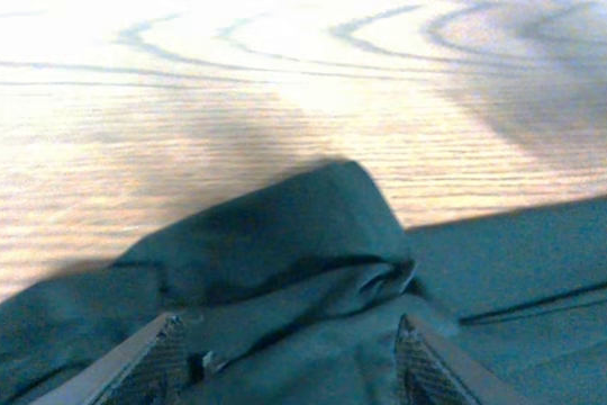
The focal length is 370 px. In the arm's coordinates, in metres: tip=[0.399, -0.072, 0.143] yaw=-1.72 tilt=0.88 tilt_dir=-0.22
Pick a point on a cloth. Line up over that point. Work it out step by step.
Cloth: pixel (298, 271)
Going straight down, the gripper lands at: (263, 348)
Gap right in the picture ≈ 0.021 m
Gap up in the picture ≈ 0.047 m
Picture right, in the arm's axes = (cos(yaw), sin(yaw)) = (cos(-1.72), sin(-1.72)) = (-0.149, -0.989)
Picture up, in the arm's axes = (-sin(yaw), cos(yaw)) = (0.989, -0.149)
Move = gap right × picture right + gap up × picture up = 0.021 × (-0.149, -0.989) + 0.047 × (0.989, -0.149) = (0.043, -0.028) m
New position = tip + move = (0.399, -0.072) + (0.043, -0.028) = (0.442, -0.100) m
Distance to move = √(0.043² + (-0.028)²) = 0.051 m
Lined up before the move (within 0.02 m)? 0.051 ≥ 0.02, so no
